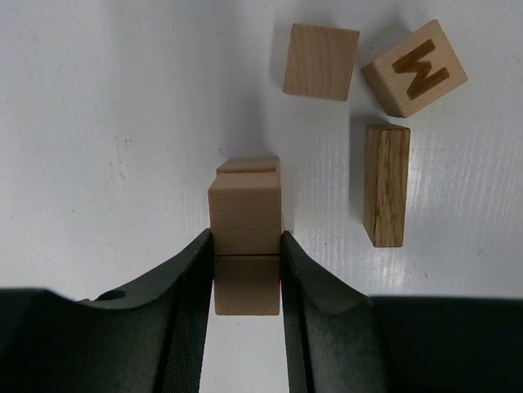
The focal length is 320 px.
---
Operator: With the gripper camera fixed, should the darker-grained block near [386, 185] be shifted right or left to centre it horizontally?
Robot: left
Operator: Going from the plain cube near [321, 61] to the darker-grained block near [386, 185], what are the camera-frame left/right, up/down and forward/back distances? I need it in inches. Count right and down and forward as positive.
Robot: (1.3, 2.1, 0.5)
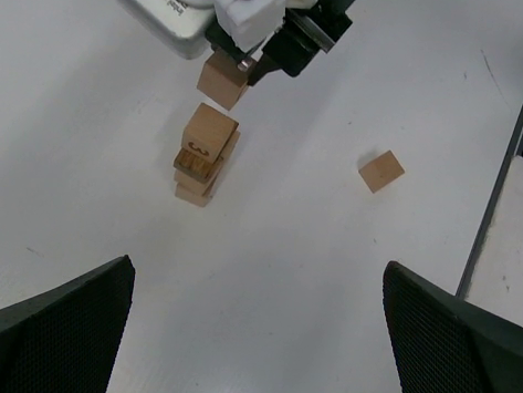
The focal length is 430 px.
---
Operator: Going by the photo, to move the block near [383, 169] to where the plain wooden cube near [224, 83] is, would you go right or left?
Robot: left
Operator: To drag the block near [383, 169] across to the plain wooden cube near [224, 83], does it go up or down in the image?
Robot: up
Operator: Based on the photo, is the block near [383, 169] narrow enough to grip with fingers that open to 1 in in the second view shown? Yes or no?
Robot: No
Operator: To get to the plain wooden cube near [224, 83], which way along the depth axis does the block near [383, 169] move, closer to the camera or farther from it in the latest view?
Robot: closer
